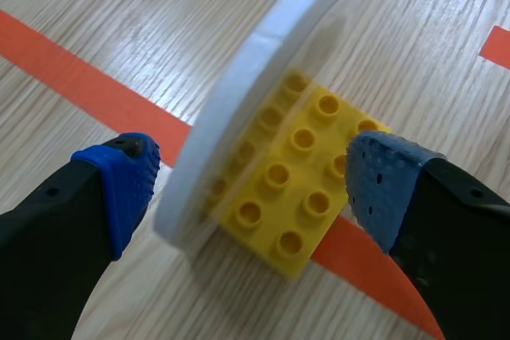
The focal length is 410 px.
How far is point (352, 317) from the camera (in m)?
0.141
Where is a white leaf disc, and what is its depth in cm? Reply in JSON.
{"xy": [268, 74], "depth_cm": 7.6}
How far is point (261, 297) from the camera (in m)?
0.146
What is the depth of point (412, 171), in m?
0.100
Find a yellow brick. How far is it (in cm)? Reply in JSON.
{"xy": [294, 186], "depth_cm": 13.9}
